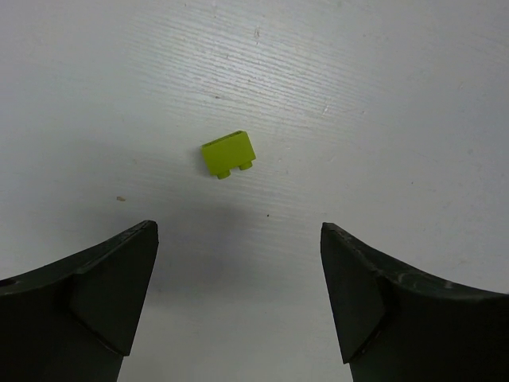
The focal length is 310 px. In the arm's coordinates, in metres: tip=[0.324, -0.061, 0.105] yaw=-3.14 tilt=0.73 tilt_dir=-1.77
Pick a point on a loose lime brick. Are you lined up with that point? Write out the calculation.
Loose lime brick: pixel (228, 155)
Where the gripper would land if lowered straight down: (221, 196)
Error right in the image ~ 0.002 m
Error up in the image ~ 0.032 m
Image right, in the arm's axes = (cos(yaw), sin(yaw)) = (cos(-3.14), sin(-3.14)) = (-1.000, -0.002)
Image up, in the arm's axes = (-sin(yaw), cos(yaw)) = (0.002, -1.000)
Move = error right * image right + error up * image up = 0.002 * (-1.000, -0.002) + 0.032 * (0.002, -1.000) = (-0.002, -0.032) m
Target = tip + move = (0.324, -0.061) + (-0.002, -0.032) = (0.322, -0.093) m
Distance to move = sqrt((-0.002)**2 + (-0.032)**2) = 0.032 m
Lined up (within 0.02 m)? 0.032 >= 0.02, so no
